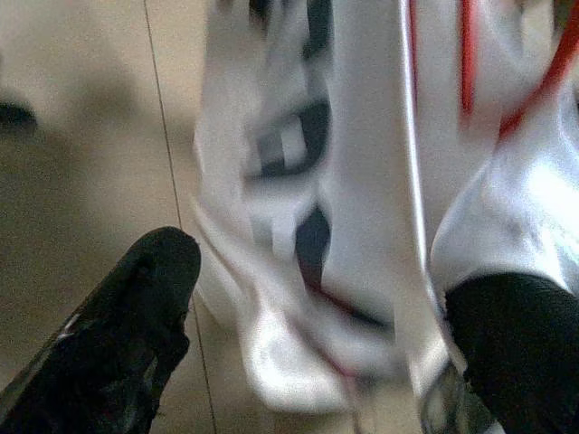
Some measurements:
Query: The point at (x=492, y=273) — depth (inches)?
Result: About 3.2 inches from the camera.
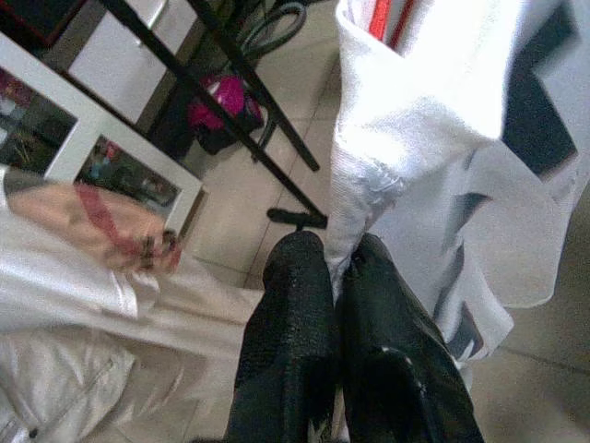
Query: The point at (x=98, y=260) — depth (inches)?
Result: About 15.3 inches from the camera.
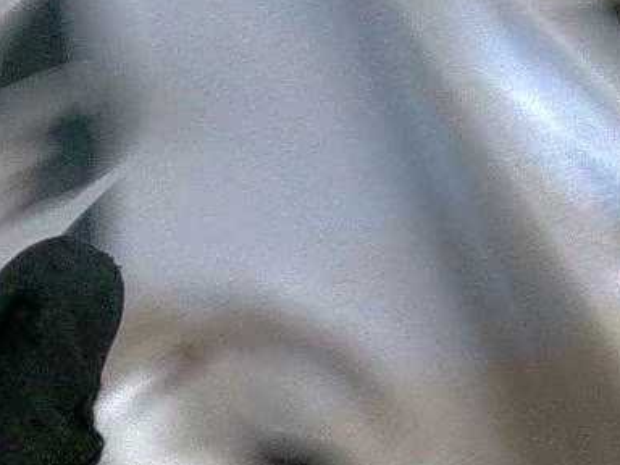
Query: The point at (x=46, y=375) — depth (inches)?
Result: About 3.0 inches from the camera.
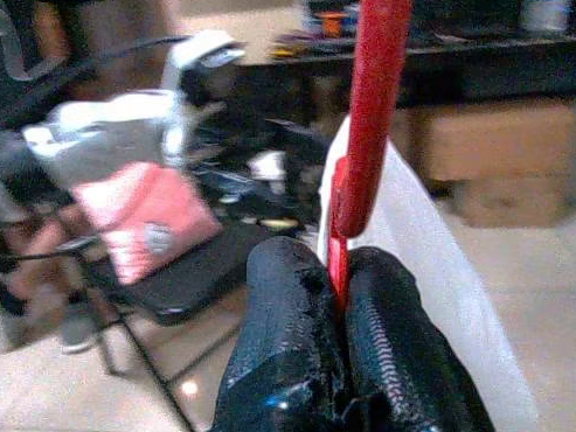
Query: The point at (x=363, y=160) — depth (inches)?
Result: About 2.6 inches from the camera.
